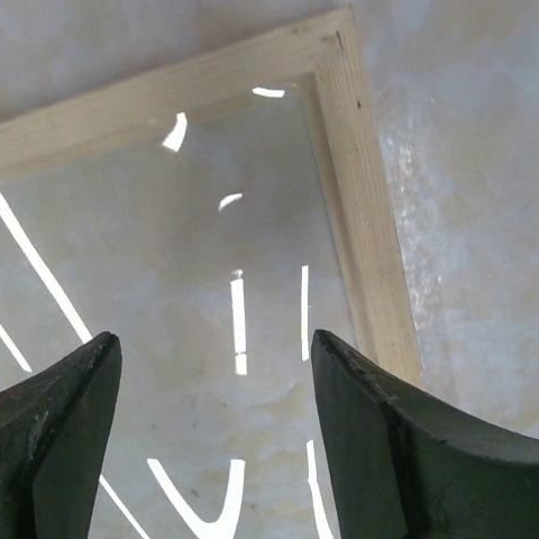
Which way is the pane at [170, 233], left or right of the gripper jaws?
A) right B) left
=> B)
How deep is the pane at [170, 233] relative to the fingertips, in the gripper's pointing direction?
A) 36 mm B) 54 mm
=> B)
